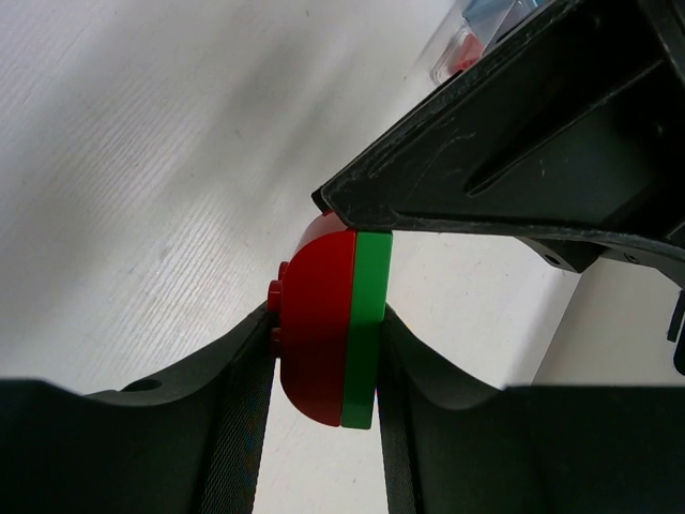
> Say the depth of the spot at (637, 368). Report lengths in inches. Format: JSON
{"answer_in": 20.0}
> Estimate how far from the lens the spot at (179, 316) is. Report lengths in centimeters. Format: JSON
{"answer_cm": 30.7}
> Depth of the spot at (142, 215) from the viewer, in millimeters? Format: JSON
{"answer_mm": 286}
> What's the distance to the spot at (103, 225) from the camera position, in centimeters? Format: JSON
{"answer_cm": 27.3}
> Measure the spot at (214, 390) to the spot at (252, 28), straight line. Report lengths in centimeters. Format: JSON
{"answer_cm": 30.9}
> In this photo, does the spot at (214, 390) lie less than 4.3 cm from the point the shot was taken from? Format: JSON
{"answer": false}
